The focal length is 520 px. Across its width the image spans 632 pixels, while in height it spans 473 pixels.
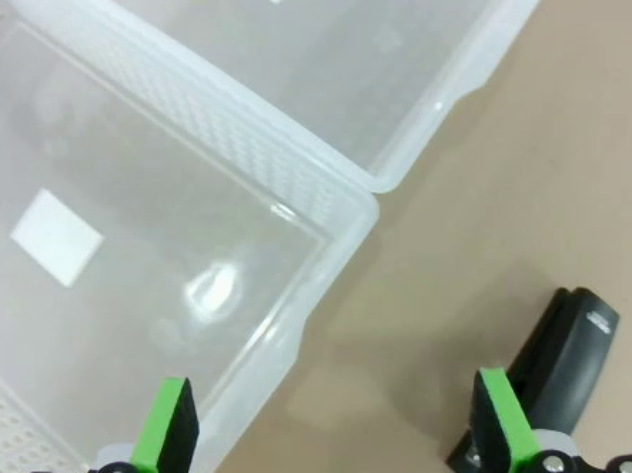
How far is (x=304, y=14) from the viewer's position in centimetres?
29.5

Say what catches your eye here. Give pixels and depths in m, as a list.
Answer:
- black stapler (554,378): 0.224 m

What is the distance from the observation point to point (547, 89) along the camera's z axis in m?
0.29

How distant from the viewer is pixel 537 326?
0.27 metres

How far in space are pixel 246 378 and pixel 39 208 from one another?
0.556 feet

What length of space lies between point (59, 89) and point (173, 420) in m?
0.25

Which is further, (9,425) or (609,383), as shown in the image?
(609,383)

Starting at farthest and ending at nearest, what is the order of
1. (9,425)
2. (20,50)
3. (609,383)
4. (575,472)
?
(20,50) > (609,383) > (9,425) > (575,472)

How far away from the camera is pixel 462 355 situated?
0.27 m

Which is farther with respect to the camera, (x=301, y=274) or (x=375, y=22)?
(x=375, y=22)

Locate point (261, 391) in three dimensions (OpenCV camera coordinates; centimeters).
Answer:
(-2.1, 5.9, 19.1)

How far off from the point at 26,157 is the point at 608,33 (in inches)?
15.47

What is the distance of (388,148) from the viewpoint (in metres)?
0.28

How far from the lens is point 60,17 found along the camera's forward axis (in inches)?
9.81

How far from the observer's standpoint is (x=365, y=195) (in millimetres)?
204

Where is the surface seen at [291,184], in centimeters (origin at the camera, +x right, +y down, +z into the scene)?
(-1.1, -2.4, 24.2)

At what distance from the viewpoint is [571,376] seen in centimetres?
22.4

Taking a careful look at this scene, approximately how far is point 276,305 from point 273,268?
0.064 ft
